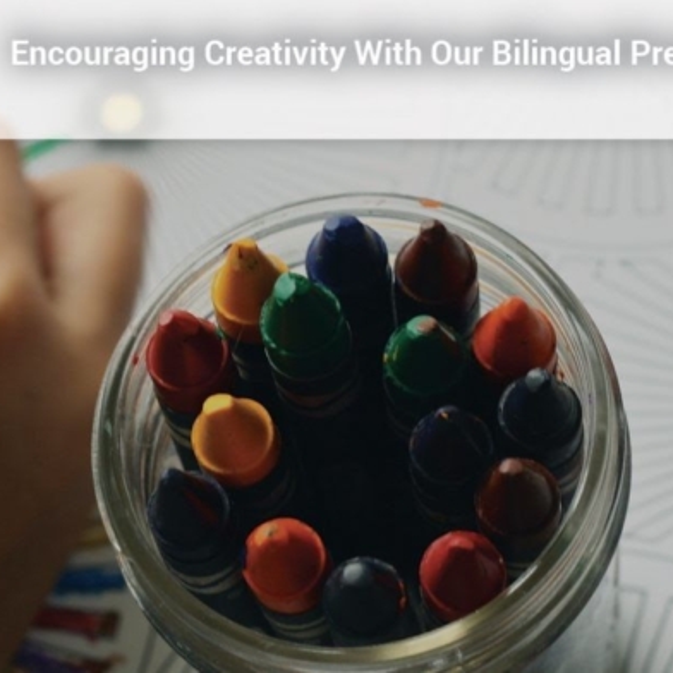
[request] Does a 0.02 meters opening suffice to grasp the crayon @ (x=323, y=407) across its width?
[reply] Yes.
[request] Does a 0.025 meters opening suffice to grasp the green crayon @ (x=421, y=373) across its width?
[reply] Yes.
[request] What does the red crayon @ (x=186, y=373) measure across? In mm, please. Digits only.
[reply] 11
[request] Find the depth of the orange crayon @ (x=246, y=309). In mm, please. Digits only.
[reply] 263
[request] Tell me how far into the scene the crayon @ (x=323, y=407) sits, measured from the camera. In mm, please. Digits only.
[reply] 267
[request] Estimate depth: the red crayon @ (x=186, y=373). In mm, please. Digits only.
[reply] 261
